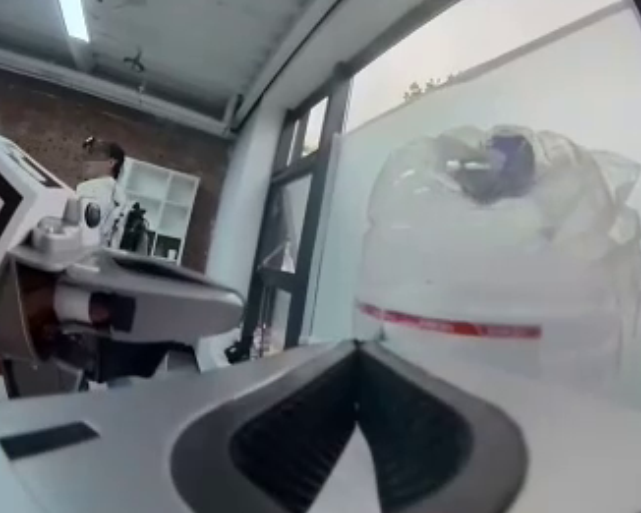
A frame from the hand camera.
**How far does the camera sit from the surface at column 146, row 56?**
245.0 cm

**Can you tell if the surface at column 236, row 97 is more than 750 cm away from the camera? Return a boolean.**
False

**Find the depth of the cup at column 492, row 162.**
19.9 cm

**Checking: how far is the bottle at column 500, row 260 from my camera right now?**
17.4 cm

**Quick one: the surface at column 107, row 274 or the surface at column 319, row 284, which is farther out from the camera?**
The surface at column 319, row 284

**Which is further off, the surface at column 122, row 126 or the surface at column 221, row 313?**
The surface at column 122, row 126

